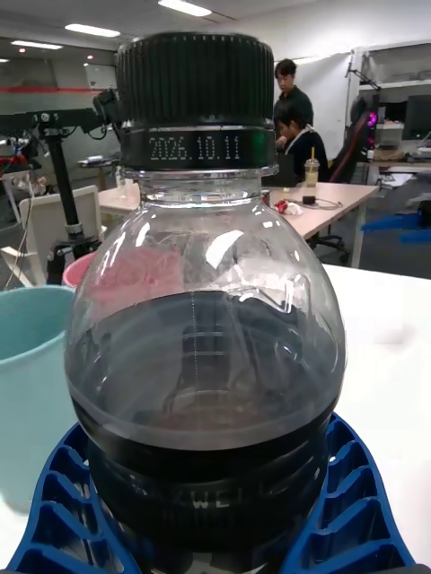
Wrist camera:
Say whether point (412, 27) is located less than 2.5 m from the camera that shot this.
No.
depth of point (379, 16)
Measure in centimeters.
Its depth is about 532.1 cm.
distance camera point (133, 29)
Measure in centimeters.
I'd estimate 659.4 cm.
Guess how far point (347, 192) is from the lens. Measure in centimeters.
About 212.3 cm from the camera.
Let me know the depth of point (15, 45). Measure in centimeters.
About 635.7 cm from the camera.
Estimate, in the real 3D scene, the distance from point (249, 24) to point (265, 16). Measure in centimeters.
Roughly 32.5 cm in a straight line.
